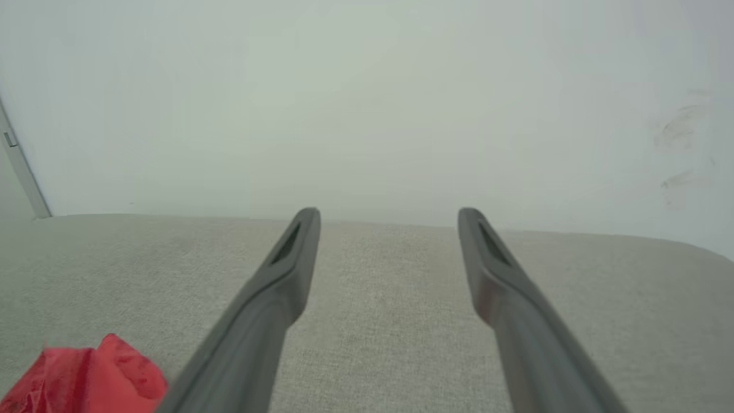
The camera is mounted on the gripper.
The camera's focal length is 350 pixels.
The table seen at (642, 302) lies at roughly 32 centimeters from the camera.
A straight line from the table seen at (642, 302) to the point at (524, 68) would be 38 centimeters long.
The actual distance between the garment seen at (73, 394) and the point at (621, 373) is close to 37 centimeters.
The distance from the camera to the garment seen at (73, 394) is 22 centimeters.
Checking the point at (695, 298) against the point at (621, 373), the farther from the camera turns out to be the point at (695, 298).
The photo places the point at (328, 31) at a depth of 58 centimeters.
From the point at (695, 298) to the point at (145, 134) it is 95 centimeters.
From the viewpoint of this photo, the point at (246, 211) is 77 centimeters away.
